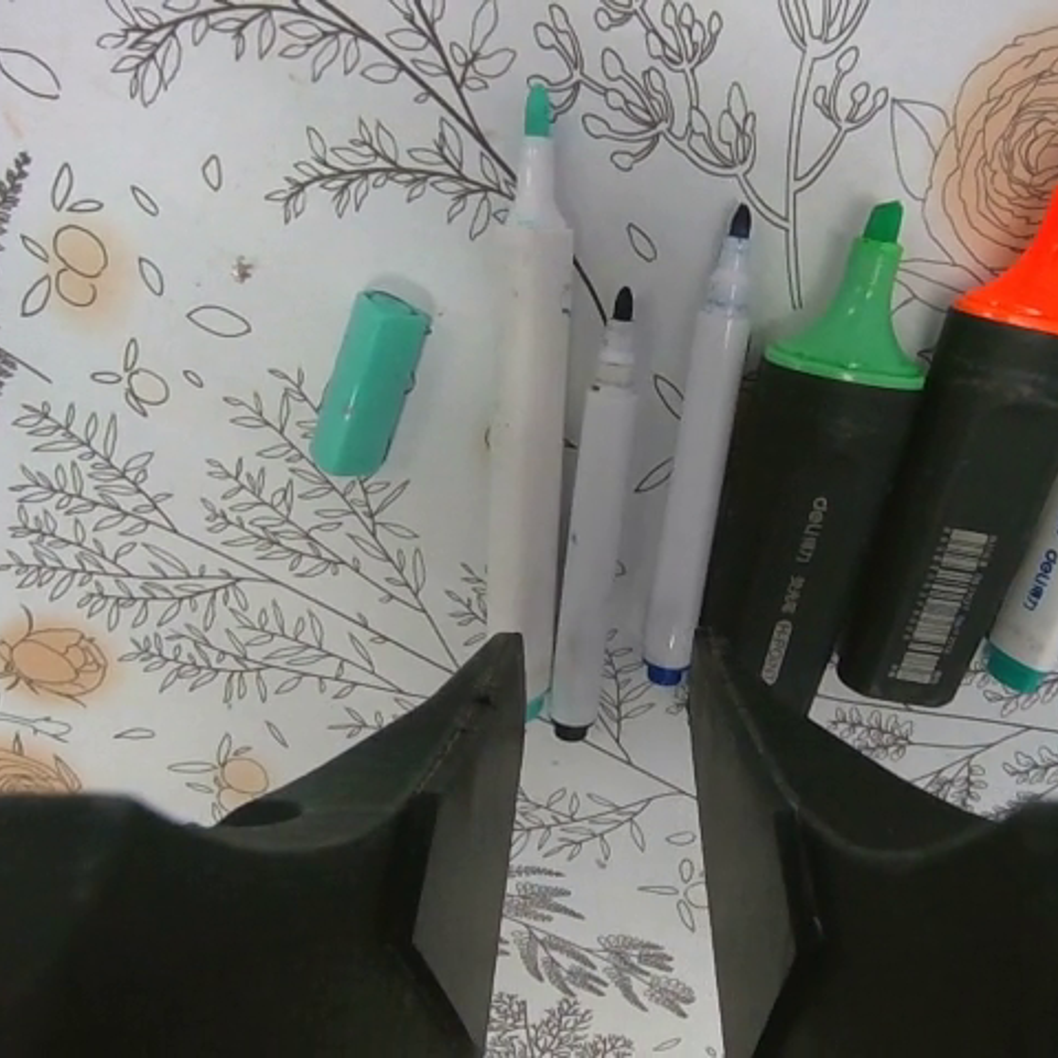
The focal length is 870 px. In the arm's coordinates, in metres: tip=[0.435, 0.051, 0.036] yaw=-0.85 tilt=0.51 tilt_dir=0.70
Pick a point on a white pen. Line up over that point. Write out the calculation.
White pen: at (719, 331)
Where the gripper would land: (607, 607)
Gap right in the image ~ 0.019 m
Gap up in the image ~ 0.052 m
Image right, in the arm's axes = (cos(yaw), sin(yaw)) = (cos(-0.85), sin(-0.85)) = (0.660, -0.751)
Image up, in the arm's axes = (-sin(yaw), cos(yaw)) = (0.751, 0.660)
Move = gap right * image right + gap up * image up = 0.019 * (0.660, -0.751) + 0.052 * (0.751, 0.660) = (0.052, 0.020) m
Goal = tip + move = (0.435, 0.051) + (0.052, 0.020) = (0.487, 0.071) m
Distance to move = sqrt(0.052**2 + 0.020**2) = 0.056 m
Lined up already (within 0.02 m)? 0.056 >= 0.02, so no
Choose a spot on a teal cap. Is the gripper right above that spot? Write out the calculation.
Teal cap: at (378, 362)
Where the gripper would land: (607, 607)
Gap right in the image ~ -0.038 m
Gap up in the image ~ 0.047 m
Image right, in the arm's axes = (cos(yaw), sin(yaw)) = (cos(-0.85), sin(-0.85)) = (0.660, -0.751)
Image up, in the arm's axes = (-sin(yaw), cos(yaw)) = (0.751, 0.660)
Move = gap right * image right + gap up * image up = -0.038 * (0.660, -0.751) + 0.047 * (0.751, 0.660) = (0.010, 0.060) m
Goal = tip + move = (0.435, 0.051) + (0.010, 0.060) = (0.445, 0.111) m
Distance to move = sqrt(0.010**2 + 0.060**2) = 0.061 m
Lined up (within 0.02 m)? 0.061 >= 0.02, so no
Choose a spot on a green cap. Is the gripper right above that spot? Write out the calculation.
Green cap: at (847, 347)
Where the gripper would land: (607, 607)
Gap right in the image ~ 0.038 m
Gap up in the image ~ 0.051 m
Image right, in the arm's axes = (cos(yaw), sin(yaw)) = (cos(-0.85), sin(-0.85)) = (0.660, -0.751)
Image up, in the arm's axes = (-sin(yaw), cos(yaw)) = (0.751, 0.660)
Move = gap right * image right + gap up * image up = 0.038 * (0.660, -0.751) + 0.051 * (0.751, 0.660) = (0.063, 0.005) m
Goal = tip + move = (0.435, 0.051) + (0.063, 0.005) = (0.498, 0.056) m
Distance to move = sqrt(0.063**2 + 0.005**2) = 0.063 m
Lined up (within 0.02 m)? 0.063 >= 0.02, so no
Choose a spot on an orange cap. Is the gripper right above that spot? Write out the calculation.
Orange cap: at (1043, 292)
Where the gripper would land: (607, 607)
Gap right in the image ~ 0.068 m
Gap up in the image ~ 0.059 m
Image right, in the arm's axes = (cos(yaw), sin(yaw)) = (cos(-0.85), sin(-0.85)) = (0.660, -0.751)
Image up, in the arm's axes = (-sin(yaw), cos(yaw)) = (0.751, 0.660)
Move = gap right * image right + gap up * image up = 0.068 * (0.660, -0.751) + 0.059 * (0.751, 0.660) = (0.089, -0.012) m
Goal = tip + move = (0.435, 0.051) + (0.089, -0.012) = (0.524, 0.039) m
Distance to move = sqrt(0.089**2 + (-0.012)**2) = 0.090 m
Lined up (within 0.02 m)? 0.090 >= 0.02, so no
